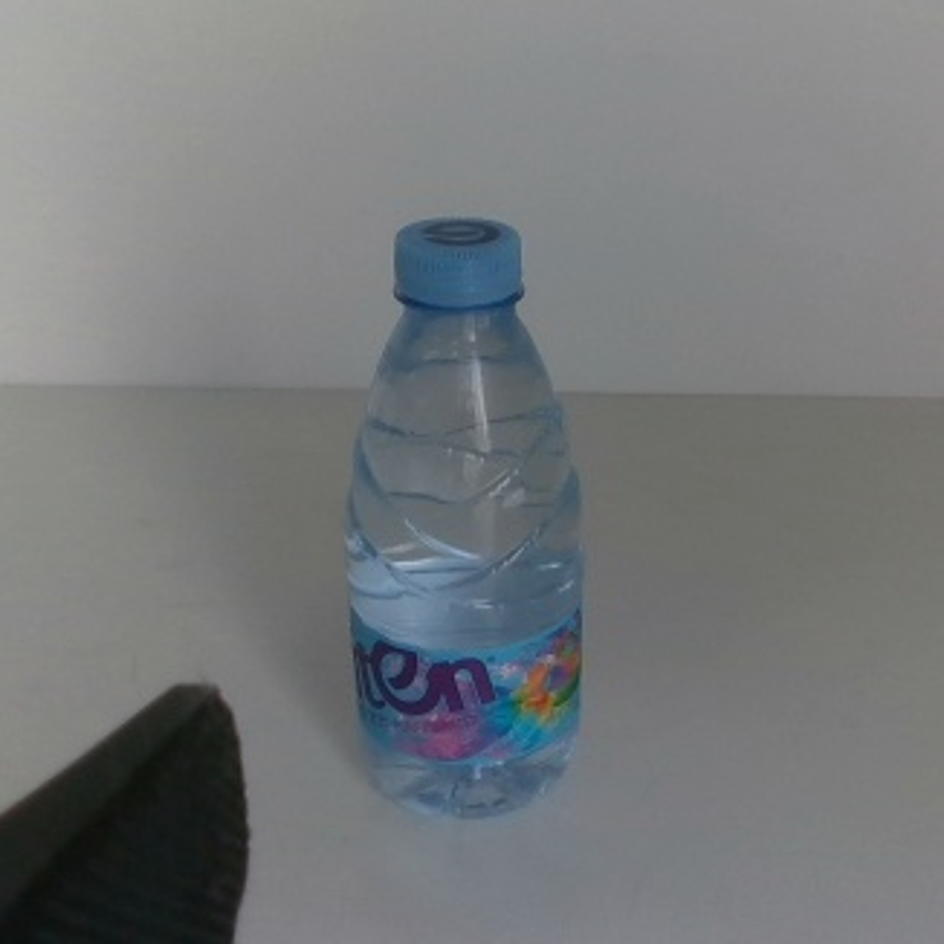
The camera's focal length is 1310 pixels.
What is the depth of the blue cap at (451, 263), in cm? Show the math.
True span ≈ 3.1 cm
Endpoints: (395, 263), (519, 263)
Span in pixels = 519 − 395 = 124 px
Depth = focal length × true span / span in pixels = 1310 × 3.1 / 124 = 32.8 cm
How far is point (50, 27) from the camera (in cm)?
58.7
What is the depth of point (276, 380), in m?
0.66
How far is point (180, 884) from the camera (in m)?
0.10
